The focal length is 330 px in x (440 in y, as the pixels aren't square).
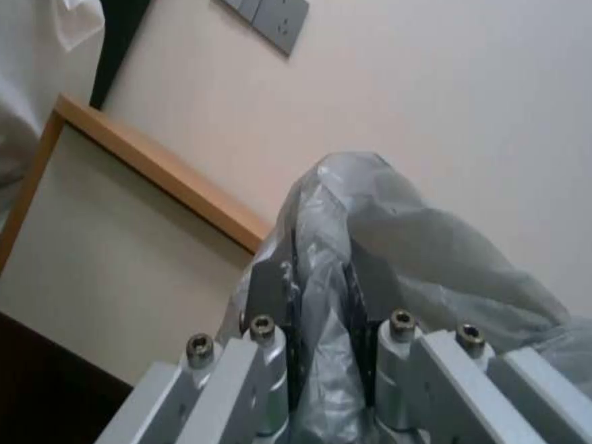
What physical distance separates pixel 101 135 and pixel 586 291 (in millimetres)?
919

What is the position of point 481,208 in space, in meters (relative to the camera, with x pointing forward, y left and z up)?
(0.683, -0.386, 0.021)

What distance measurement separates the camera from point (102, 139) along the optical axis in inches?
11.78

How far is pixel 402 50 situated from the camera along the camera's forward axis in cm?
65.5

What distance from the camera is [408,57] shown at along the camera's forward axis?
657mm

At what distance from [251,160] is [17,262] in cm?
40.5

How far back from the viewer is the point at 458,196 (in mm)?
682

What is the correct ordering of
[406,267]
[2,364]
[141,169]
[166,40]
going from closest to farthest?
[406,267] → [141,169] → [2,364] → [166,40]

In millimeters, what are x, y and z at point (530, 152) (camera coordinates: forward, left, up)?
(680, -484, 108)

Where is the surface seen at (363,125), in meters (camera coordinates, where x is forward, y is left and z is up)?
(0.672, -0.138, 0.147)

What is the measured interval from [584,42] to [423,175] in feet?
1.224

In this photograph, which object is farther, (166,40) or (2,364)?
(166,40)

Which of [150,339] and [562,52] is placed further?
[562,52]

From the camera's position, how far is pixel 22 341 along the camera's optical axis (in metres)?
0.401

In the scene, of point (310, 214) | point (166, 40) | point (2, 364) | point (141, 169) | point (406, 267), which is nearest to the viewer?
point (310, 214)

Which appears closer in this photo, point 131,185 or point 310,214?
point 310,214

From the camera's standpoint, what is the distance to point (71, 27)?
37.8 cm

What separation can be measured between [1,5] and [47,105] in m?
0.112

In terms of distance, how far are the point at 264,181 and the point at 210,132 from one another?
12.6 cm

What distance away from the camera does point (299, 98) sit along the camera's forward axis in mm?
653

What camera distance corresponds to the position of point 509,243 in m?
0.690

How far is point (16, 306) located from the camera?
308mm

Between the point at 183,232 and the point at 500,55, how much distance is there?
0.677 meters
